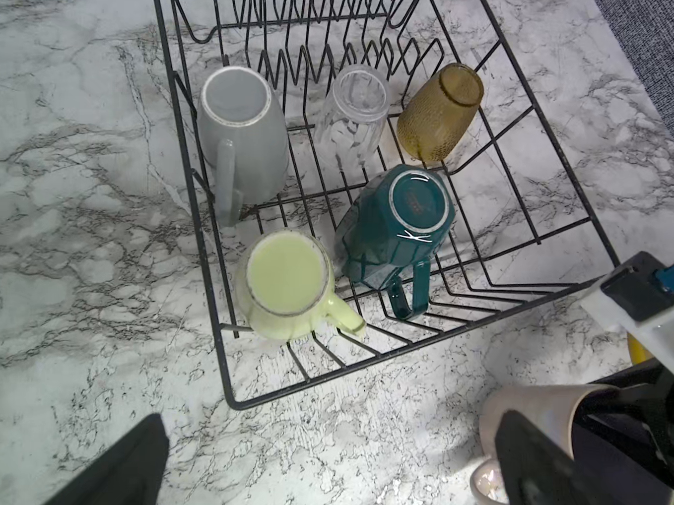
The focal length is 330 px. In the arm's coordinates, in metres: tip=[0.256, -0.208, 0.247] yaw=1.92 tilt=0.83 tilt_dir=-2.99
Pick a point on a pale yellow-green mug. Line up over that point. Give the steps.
Pale yellow-green mug: pixel (286, 298)
Where the gripper would land: (273, 384)
Gap right in the picture ≈ -0.004 m
Gap up in the picture ≈ 0.051 m
Picture right, in the arm's axes = (cos(yaw), sin(yaw)) = (cos(1.92), sin(1.92)) = (-0.342, 0.940)
Picture up, in the arm's axes = (-sin(yaw), cos(yaw)) = (-0.940, -0.342)
Move = gap right × picture right + gap up × picture up = -0.004 × (-0.342, 0.940) + 0.051 × (-0.940, -0.342) = (-0.047, -0.021) m
Target = tip + move = (0.256, -0.208) + (-0.047, -0.021) = (0.209, -0.229) m
Distance to move = √((-0.047)² + (-0.021)²) = 0.051 m
Lined up before the move (within 0.02 m)? 0.051 ≥ 0.02, so no
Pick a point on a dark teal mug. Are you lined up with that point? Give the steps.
Dark teal mug: pixel (395, 223)
Where the gripper would land: (273, 384)
Gap right in the picture ≈ 0.073 m
Gap up in the picture ≈ 0.104 m
Picture right, in the arm's axes = (cos(yaw), sin(yaw)) = (cos(1.92), sin(1.92)) = (-0.342, 0.940)
Picture up, in the arm's axes = (-sin(yaw), cos(yaw)) = (-0.940, -0.342)
Move = gap right × picture right + gap up × picture up = 0.073 × (-0.342, 0.940) + 0.104 × (-0.940, -0.342) = (-0.123, 0.033) m
Target = tip + move = (0.256, -0.208) + (-0.123, 0.033) = (0.133, -0.175) m
Distance to move = √((-0.123)² + 0.033²) = 0.127 m
Lined up (within 0.02 m)? 0.127 ≥ 0.02, so no
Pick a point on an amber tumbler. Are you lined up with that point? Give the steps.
Amber tumbler: pixel (435, 120)
Where the gripper would land: (273, 384)
Gap right in the picture ≈ 0.148 m
Gap up in the picture ≈ 0.236 m
Picture right, in the arm's axes = (cos(yaw), sin(yaw)) = (cos(1.92), sin(1.92)) = (-0.342, 0.940)
Picture up, in the arm's axes = (-sin(yaw), cos(yaw)) = (-0.940, -0.342)
Move = gap right × picture right + gap up × picture up = 0.148 × (-0.342, 0.940) + 0.236 × (-0.940, -0.342) = (-0.272, 0.058) m
Target = tip + move = (0.256, -0.208) + (-0.272, 0.058) = (-0.016, -0.150) m
Distance to move = √((-0.272)² + 0.058²) = 0.278 m
Lined up (within 0.02 m)? 0.278 ≥ 0.02, so no
